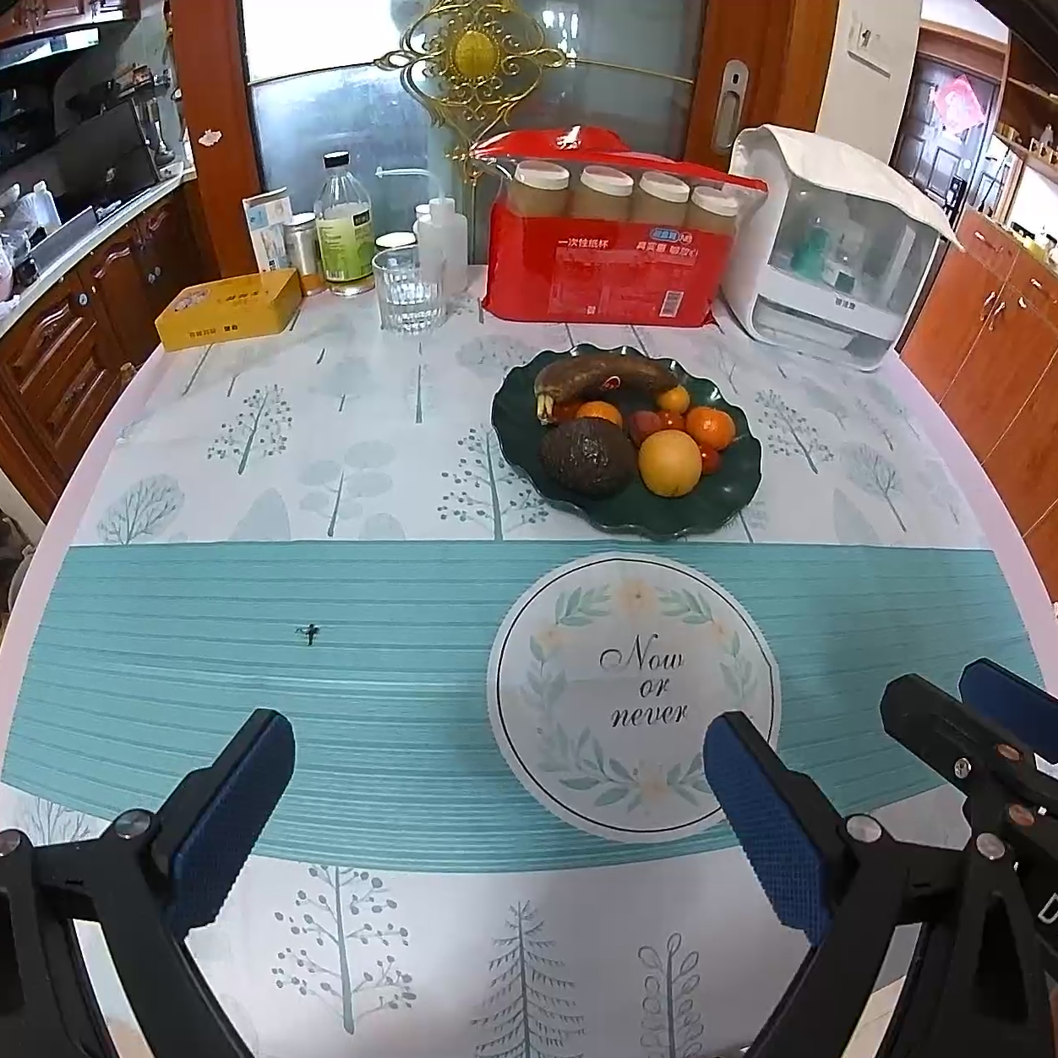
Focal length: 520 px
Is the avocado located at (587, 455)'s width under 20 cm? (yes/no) yes
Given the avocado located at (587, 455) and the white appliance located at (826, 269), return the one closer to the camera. avocado
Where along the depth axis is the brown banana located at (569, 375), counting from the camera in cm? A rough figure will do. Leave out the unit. 40
